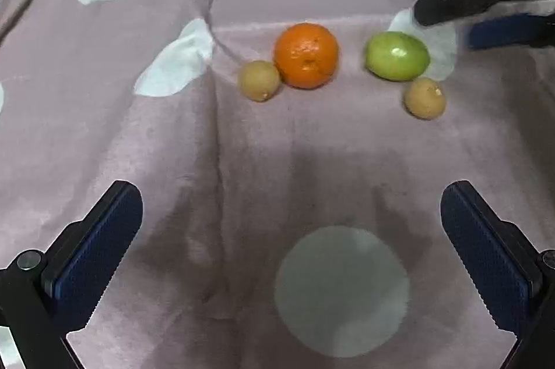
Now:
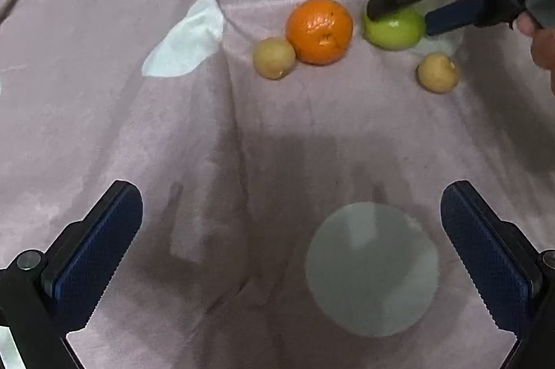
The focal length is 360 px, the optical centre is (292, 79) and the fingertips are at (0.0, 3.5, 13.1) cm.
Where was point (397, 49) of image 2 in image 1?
[384, 76]
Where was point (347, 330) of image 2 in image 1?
[311, 348]
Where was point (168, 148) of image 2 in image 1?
[152, 163]
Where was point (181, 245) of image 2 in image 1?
[155, 255]
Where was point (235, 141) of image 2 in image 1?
[215, 160]
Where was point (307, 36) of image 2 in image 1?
[291, 61]
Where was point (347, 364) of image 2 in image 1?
out of view
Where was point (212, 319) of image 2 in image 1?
[179, 326]
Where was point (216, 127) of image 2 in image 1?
[196, 147]
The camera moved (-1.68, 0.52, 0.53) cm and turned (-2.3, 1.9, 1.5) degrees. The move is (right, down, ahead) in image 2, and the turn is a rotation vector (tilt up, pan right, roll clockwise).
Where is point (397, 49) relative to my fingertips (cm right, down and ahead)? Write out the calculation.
In image 1: (384, 76)
Lens distortion: small
With the camera's turn undone = (384, 76) rotated by (2.3, -1.9, -1.5) degrees = (371, 59)
Parallax in x = 371 - 397 = -26 px
Pixels from centre = 371 - 292 = 79 px
Depth = (focal length * move right - pixels from centre * move ahead) / parallax = (360 * (-1.68) - 79 * 0.53) / (-26) = (-604.8 - 41.87) / (-26) = -646.67 / (-26) = 24.9 cm
Right of the camera = (x - centre x) * depth / focal length = (397 - 292) * 24.9 / 360 = 7.3 cm
Down from the camera = (y - centre y) * depth / focal length = (49 - 79) * 24.9 / 360 = -2.1 cm
Offset = (right, down, depth) - fingertips = (7.3, -2.1, 24.9) - (0.0, 3.5, 13.1) = (7.3, -5.6, 11.8) cm
Between the fingers? no
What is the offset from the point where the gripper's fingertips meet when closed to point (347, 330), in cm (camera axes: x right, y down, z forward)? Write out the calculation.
In image 1: (311, 348)
Lens distortion: too large to triangulate
Depth by eye ≈ 13.0 cm
Right of the camera ≈ 2.4 cm
Down from the camera ≈ 11.1 cm
Offset = (right, down, depth) - fingertips = (2.4, 11.1, 13.0) - (0.0, 3.5, 13.1) = (2.4, 7.6, -0.1) cm
Between the fingers? no
